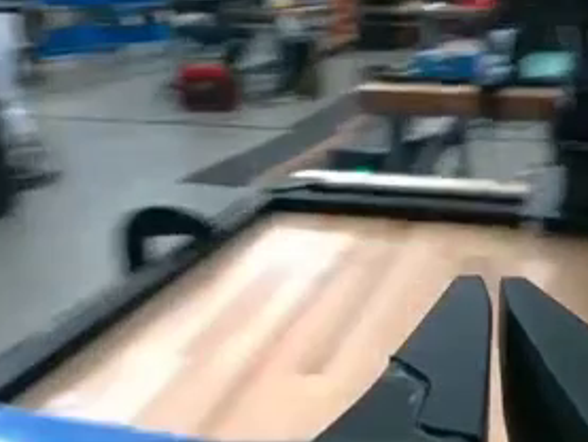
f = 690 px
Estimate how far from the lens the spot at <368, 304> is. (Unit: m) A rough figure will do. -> around 0.60 metres
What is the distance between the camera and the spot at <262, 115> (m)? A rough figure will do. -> around 5.43 metres
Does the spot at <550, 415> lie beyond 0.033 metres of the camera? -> yes
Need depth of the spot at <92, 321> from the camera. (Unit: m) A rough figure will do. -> around 0.58 metres
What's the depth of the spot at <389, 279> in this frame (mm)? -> around 647 millimetres
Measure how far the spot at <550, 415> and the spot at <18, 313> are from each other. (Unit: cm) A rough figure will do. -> around 273 centimetres
